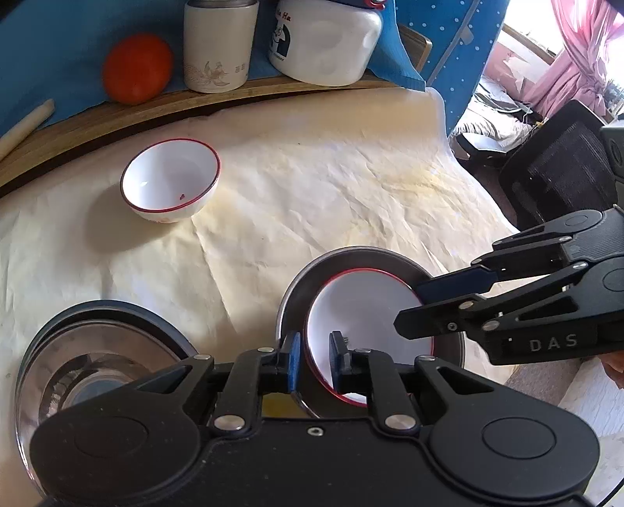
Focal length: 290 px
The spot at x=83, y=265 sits 18.9 centimetres from the camera.
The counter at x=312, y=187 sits 27.6 centimetres from the camera.
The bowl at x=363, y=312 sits 17.1 centimetres from the camera.
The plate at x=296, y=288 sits 17.0 centimetres from the camera.
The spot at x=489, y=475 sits 3.8 centimetres from the camera.
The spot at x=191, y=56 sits 19.0 centimetres from the camera.
